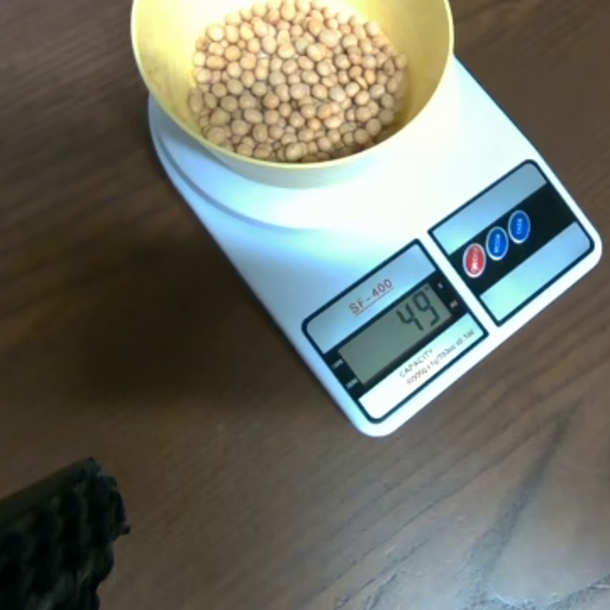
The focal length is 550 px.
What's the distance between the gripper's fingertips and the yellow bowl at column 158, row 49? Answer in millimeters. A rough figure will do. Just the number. 186
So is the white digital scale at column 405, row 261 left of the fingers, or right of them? right
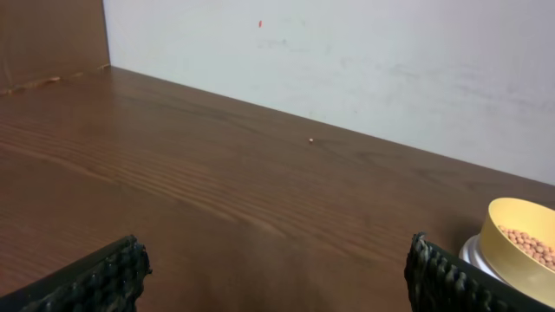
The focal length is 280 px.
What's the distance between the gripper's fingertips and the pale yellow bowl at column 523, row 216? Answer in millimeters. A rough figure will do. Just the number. 352
